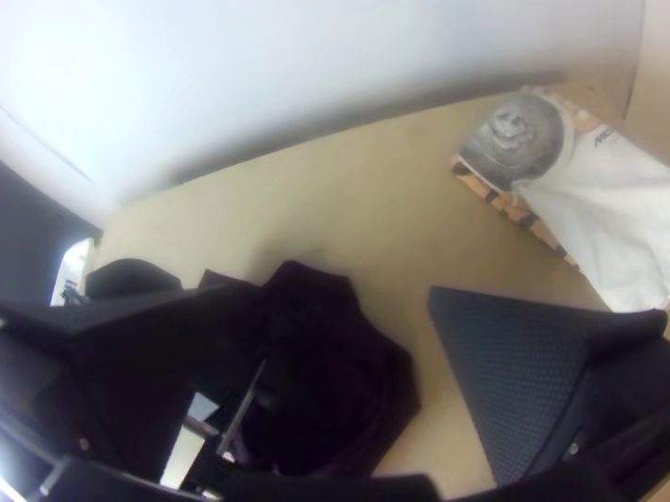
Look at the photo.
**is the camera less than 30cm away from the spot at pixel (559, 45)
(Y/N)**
N.

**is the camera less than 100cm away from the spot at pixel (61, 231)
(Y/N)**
N.

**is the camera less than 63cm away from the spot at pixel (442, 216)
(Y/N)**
Y.

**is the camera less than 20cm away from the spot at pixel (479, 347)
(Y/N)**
Y.

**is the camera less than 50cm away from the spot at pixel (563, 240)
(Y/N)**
Y.

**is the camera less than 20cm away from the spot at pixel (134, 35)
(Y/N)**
N.

